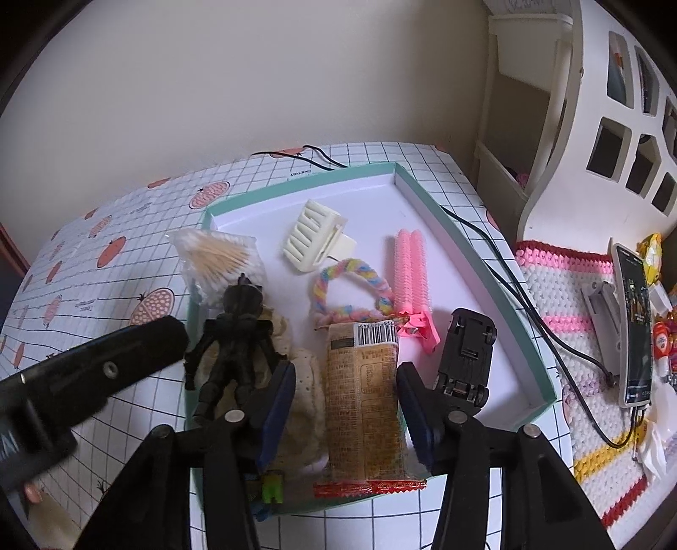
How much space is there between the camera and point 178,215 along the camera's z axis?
0.314 m

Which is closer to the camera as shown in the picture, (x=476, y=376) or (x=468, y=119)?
(x=476, y=376)

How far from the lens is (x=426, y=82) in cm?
31.6

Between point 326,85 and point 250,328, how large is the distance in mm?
425

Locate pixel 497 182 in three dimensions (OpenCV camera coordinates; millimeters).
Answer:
(255, -191, 344)

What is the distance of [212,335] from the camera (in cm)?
14.0

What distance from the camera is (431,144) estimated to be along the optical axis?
1.361 ft

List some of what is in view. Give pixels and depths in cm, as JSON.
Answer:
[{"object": "teal-rimmed tray", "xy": [499, 292], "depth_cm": 16.7}]

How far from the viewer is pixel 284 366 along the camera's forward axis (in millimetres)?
105

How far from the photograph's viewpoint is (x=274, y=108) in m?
0.362

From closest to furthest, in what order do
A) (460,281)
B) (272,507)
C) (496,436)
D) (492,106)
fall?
1. (496,436)
2. (272,507)
3. (460,281)
4. (492,106)

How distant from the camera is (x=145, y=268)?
255mm

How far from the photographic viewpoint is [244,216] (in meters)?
0.275

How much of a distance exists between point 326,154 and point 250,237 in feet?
0.723

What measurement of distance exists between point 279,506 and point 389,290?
161 mm

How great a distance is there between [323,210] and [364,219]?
0.086 m

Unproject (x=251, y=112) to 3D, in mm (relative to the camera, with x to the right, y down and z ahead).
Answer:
(-166, -338, 362)

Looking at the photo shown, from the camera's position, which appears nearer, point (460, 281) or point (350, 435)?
point (350, 435)
